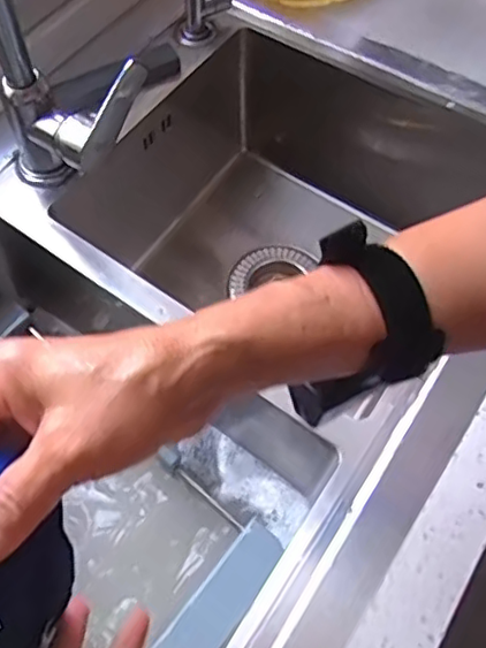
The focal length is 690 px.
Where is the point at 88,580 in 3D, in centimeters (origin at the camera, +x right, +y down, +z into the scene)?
(-12.7, 20.1, 59.9)

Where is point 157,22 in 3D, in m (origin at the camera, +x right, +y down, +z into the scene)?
(-0.096, -0.337, 0.727)

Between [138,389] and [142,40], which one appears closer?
[138,389]

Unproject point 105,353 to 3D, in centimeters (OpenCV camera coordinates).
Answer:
(-5.5, 1.1, 27.9)

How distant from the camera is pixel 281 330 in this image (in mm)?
291

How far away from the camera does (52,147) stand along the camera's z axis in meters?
0.550

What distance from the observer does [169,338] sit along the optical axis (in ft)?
0.934

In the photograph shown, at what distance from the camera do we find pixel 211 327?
0.288m

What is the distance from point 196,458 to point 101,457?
372 millimetres

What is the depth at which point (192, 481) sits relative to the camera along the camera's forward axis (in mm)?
623

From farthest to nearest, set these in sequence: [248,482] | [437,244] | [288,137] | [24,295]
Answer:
[288,137] → [24,295] → [248,482] → [437,244]

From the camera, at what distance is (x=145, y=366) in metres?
0.274

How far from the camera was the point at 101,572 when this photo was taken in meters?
0.605

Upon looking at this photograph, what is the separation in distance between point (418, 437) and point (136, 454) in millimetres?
429

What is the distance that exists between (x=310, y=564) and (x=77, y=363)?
0.847 ft

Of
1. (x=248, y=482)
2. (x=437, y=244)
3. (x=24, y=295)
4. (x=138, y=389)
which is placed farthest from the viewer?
(x=24, y=295)

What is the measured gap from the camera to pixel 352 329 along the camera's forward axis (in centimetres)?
30.0

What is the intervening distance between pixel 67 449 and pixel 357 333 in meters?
0.126

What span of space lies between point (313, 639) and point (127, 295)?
39.1 cm

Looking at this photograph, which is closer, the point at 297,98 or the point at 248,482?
the point at 248,482

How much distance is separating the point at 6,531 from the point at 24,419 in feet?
0.137

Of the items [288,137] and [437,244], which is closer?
[437,244]

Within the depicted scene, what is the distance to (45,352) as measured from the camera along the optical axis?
28.0cm
